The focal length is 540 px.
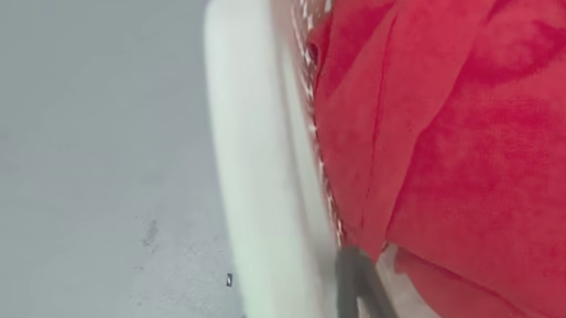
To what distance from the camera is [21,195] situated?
1.436 ft

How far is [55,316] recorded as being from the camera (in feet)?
1.374

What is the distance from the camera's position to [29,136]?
0.445 metres

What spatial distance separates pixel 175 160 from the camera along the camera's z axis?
427 mm

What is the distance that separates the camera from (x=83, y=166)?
0.436 meters

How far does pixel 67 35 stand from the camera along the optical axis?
0.455m

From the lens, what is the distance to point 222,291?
409 mm

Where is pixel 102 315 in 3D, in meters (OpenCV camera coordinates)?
(-0.137, 0.120, 0.416)

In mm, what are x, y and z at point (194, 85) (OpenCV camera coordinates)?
(-67, -56, 436)

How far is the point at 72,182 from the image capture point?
435 millimetres

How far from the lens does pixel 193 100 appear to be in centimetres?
43.3

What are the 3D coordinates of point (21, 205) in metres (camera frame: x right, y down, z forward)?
(-0.202, 0.037, 0.436)
